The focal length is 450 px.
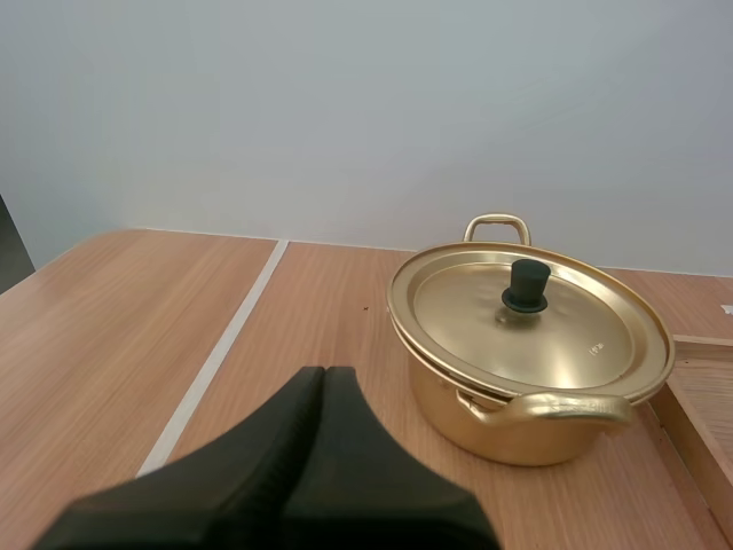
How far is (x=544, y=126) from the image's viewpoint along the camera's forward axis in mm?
414

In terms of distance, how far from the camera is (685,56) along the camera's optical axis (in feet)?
1.224

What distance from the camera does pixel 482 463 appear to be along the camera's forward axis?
0.864 ft

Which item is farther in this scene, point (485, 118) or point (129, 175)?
point (129, 175)

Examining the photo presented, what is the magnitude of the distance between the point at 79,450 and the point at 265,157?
0.305 metres

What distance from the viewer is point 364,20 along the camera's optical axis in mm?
383

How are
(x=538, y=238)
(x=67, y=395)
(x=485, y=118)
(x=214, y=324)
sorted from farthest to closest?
(x=538, y=238) > (x=485, y=118) > (x=214, y=324) > (x=67, y=395)

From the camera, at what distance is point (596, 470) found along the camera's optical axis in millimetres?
262

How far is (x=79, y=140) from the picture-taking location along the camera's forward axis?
0.467m

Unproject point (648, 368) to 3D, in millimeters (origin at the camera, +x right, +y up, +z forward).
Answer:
(145, -50, 233)

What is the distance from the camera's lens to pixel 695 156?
412 mm

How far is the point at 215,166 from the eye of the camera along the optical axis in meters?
0.468

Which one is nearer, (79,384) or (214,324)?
(79,384)

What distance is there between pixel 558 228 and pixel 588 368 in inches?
10.32

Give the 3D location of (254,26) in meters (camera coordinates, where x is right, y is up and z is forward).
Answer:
(-0.107, 0.221, 0.395)

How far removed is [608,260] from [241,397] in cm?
39.7

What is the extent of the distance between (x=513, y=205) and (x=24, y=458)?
0.435 meters

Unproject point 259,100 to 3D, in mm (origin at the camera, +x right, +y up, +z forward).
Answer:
(-111, 167, 427)

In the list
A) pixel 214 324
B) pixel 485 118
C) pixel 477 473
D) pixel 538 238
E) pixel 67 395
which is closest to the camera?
pixel 477 473

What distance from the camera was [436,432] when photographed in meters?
0.282

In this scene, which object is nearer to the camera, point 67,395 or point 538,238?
point 67,395

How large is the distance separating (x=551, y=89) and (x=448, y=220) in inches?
6.10

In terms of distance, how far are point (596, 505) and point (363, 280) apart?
0.870 feet
